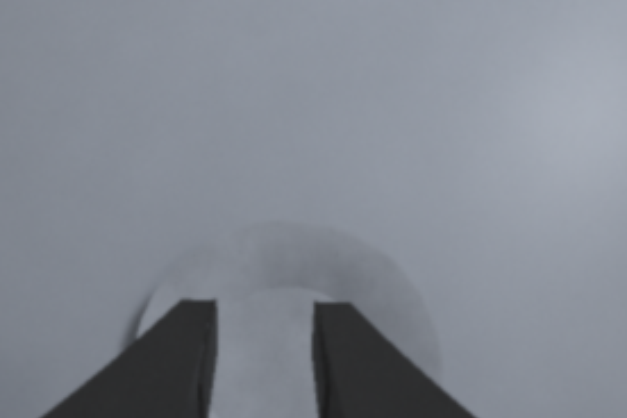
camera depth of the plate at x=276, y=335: 32.9 cm.
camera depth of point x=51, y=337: 33.2 cm.
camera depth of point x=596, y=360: 31.1 cm.
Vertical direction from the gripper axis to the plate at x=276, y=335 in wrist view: Down.
